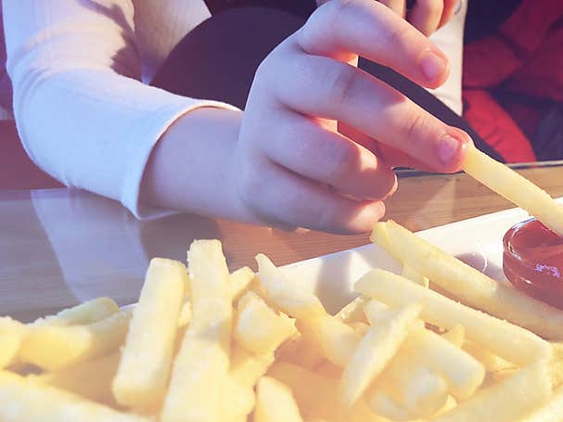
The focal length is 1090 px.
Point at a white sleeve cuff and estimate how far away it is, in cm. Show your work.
Pixel: (147, 151)
Edges: (127, 208), (187, 100)
Span in pixels = sqrt((187 - 127)^2 + (208 - 100)^2) = 124 px
True span: about 5.0 cm
Distance from the camera = focal length * true span / span in pixels = 1090 * 5.0 / 124 = 44.0 cm
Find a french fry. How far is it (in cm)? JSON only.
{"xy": [486, 289], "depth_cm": 34.5}
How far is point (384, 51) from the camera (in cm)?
36.5
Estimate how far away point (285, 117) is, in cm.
39.1
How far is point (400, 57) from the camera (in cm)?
36.3
